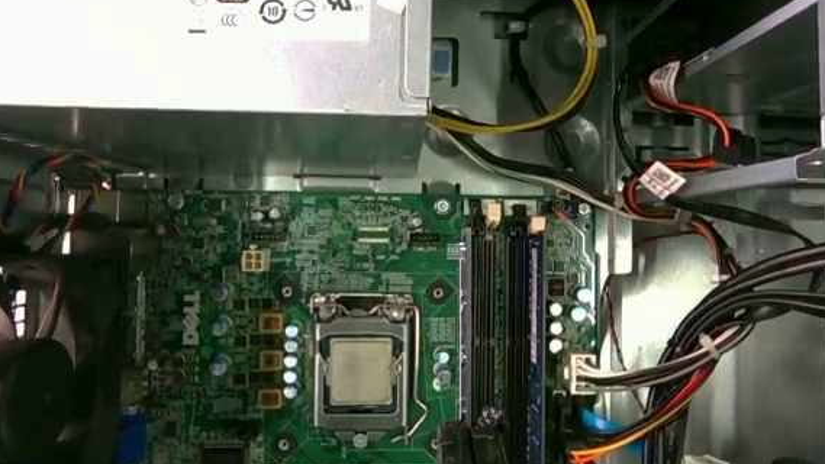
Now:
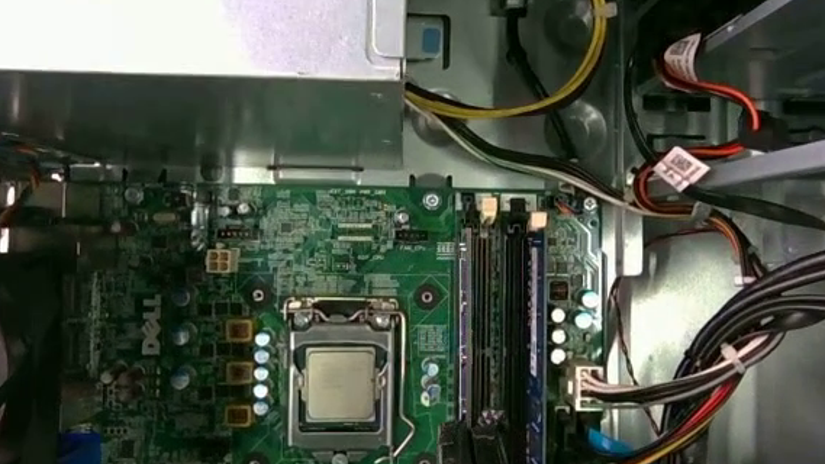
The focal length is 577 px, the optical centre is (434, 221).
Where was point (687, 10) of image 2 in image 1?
[668, 40]
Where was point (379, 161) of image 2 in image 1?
[395, 171]
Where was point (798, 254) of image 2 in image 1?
[767, 254]
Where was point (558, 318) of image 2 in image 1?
[556, 311]
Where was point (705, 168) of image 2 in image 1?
[682, 180]
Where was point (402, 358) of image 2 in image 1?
[416, 348]
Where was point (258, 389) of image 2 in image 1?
[288, 375]
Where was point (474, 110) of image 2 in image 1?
[481, 127]
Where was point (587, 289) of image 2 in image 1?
[582, 285]
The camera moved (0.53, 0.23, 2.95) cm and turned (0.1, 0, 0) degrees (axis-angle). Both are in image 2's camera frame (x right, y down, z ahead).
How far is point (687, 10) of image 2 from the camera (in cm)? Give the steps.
Match in image 1: (668, 40)
Lens distortion: small
Without the rotation = (668, 40) rotated by (-0.1, 0, 0) degrees = (668, 41)
Disparity in y = 41 − 10 = 31 px
Pixels from centre = 41 − 221 = -180 px
Depth = (focal length × move down − pixels from centre × move ahead) ÷ disparity = (577 × 0.23 − (-180) × 2.95) ÷ 31 = (132.71 − (-531)) ÷ 31 = 663.71 ÷ 31 = 21.4 cm
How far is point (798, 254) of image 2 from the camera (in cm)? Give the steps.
Match in image 1: (767, 254)
Lens distortion: small
Without the rotation = (767, 254) rotated by (-0.1, 0, 0) degrees = (767, 255)
Disparity in x = 767 − 798 = -31 px
Pixels from centre = 767 − 434 = 333 px
Depth = (focal length × move right − pixels from centre × move ahead) ÷ disparity = (577 × 0.53 − 333 × 2.95) ÷ (-31) = (305.81 − 982.35) ÷ (-31) = -676.54 ÷ (-31) = 21.8 cm
